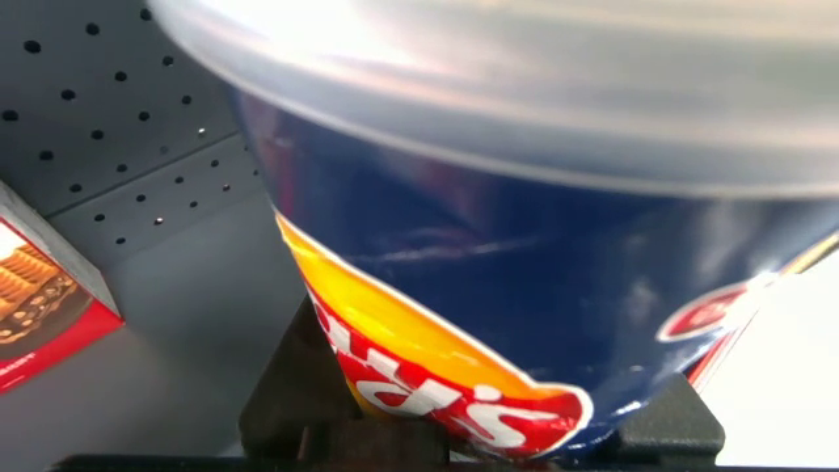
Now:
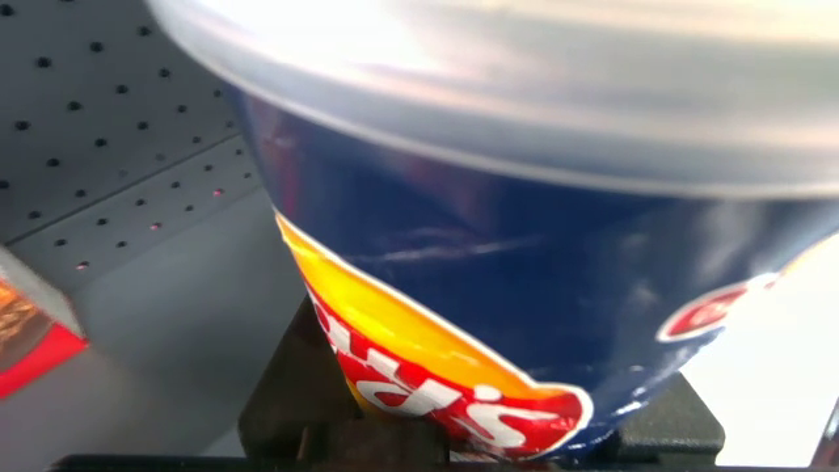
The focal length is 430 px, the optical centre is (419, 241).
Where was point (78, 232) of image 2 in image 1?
[116, 209]
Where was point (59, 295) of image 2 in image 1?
[97, 272]
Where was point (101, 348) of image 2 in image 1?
[136, 327]
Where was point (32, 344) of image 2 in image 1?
[70, 320]
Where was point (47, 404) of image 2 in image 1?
[83, 381]
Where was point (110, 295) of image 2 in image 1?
[145, 274]
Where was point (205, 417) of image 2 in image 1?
[238, 403]
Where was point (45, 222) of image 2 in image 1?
[85, 197]
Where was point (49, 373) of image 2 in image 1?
[85, 349]
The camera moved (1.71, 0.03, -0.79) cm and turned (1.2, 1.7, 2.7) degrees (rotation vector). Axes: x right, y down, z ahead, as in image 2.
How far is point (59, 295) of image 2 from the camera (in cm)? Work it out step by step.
Same point in image 1: (97, 272)
Lens distortion: small
Corrected for the turn = (97, 272) rotated by (-1.2, -1.7, -2.7) degrees = (78, 298)
Shift in x = 78 - 59 = 19 px
Pixels from centre = 78 - 419 = -341 px
Depth = (focal length · move right - pixels from centre · move ahead) / shift = (430 · 1.71 - (-341) · (-0.79)) / 19 = (735.3 - 269.39) / 19 = 465.91 / 19 = 24.5 cm
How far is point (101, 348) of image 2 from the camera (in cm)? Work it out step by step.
Same point in image 1: (136, 327)
Lens distortion: small
Corrected for the turn = (136, 327) rotated by (-1.2, -1.7, -2.7) degrees = (121, 352)
Shift in x = 121 - 101 = 20 px
Pixels from centre = 121 - 419 = -298 px
Depth = (focal length · move right - pixels from centre · move ahead) / shift = (430 · 1.71 - (-298) · (-0.79)) / 20 = (735.3 - 235.42) / 20 = 499.88 / 20 = 25.0 cm
